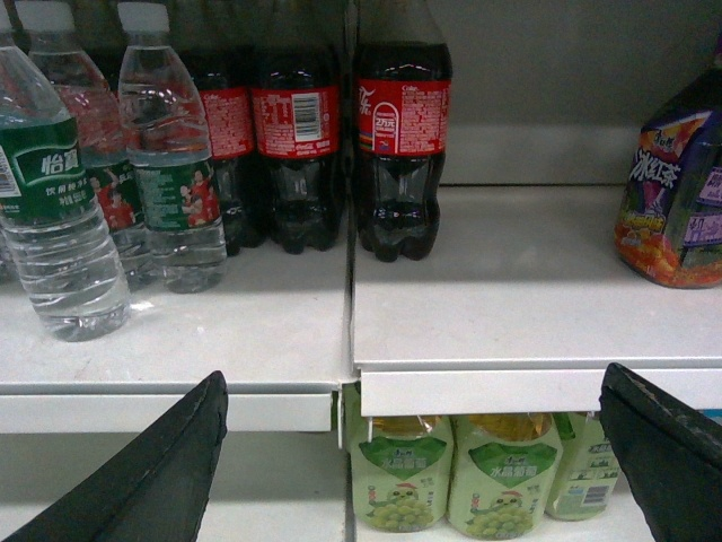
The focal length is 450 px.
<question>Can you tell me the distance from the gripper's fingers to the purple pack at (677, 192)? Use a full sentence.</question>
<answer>The gap between the jaw tips and the purple pack at (677, 192) is about 36.8 centimetres.</answer>
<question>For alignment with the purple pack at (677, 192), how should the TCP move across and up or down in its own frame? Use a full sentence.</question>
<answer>Aligning the claw with the purple pack at (677, 192) in the gripper frame takes 23.5 centimetres to the right and 5.1 centimetres down.</answer>
